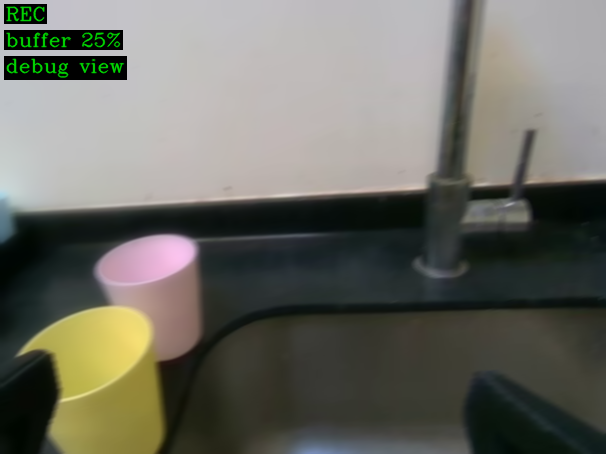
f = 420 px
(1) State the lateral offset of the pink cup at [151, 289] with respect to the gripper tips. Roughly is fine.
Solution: Left 8 cm
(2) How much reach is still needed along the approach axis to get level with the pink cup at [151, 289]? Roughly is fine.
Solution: 17 cm
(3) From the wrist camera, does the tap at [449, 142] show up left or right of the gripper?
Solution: Right
